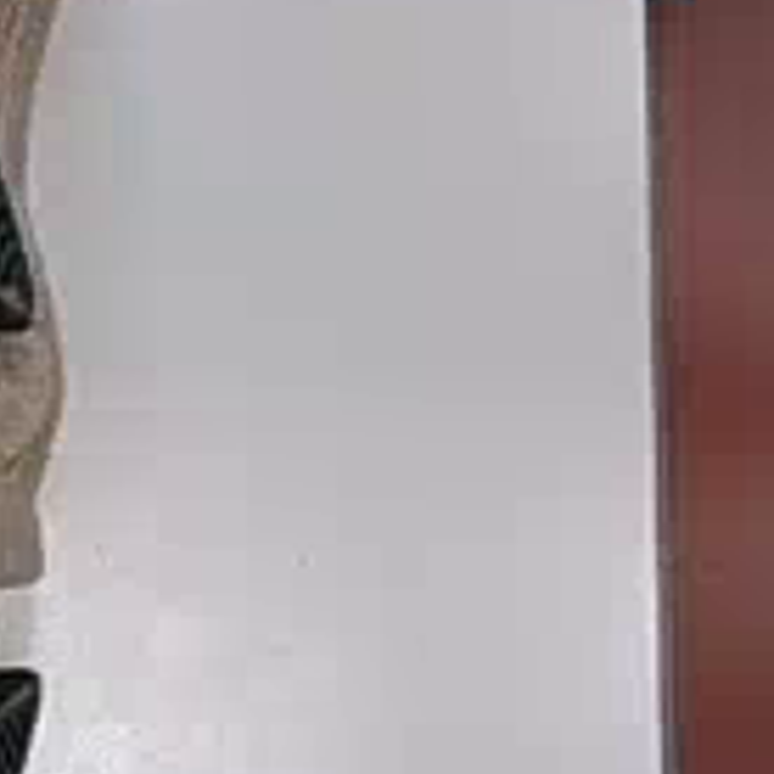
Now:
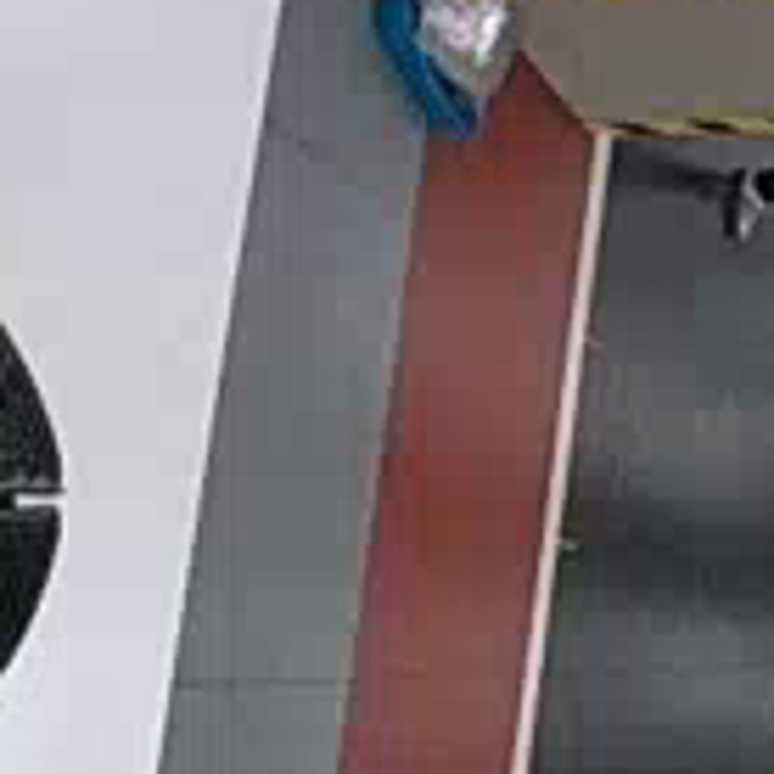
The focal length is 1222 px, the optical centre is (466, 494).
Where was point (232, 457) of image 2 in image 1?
hidden
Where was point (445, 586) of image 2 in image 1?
[743, 464]
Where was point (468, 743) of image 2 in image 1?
out of view
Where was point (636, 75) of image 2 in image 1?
out of view
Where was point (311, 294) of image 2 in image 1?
hidden
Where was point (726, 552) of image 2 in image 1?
out of view
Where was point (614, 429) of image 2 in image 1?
out of view
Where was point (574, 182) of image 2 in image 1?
out of view
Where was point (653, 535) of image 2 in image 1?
out of view
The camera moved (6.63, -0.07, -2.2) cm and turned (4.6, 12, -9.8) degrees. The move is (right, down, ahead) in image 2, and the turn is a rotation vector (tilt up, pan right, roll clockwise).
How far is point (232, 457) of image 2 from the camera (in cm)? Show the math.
Match in image 1: hidden, so can't triangulate
Depth by eye ≈ 177.8 cm
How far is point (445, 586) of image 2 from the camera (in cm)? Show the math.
Match in image 1: (743, 464)
Lens distortion: small
Without the rotation = (743, 464) rotated by (-4.6, -12, 9.8) degrees = (477, 587)
Disparity in x = 477 - 445 = 32 px
Pixels from centre = 477 - 466 = 11 px
Depth = (focal length * move right - pixels from centre * move ahead) / disparity = (1222 * 6.63 - 11 * (-2.2)) / 32 = (8101.86 - (-24.2)) / 32 = 8126.06 / 32 = 253.9 cm
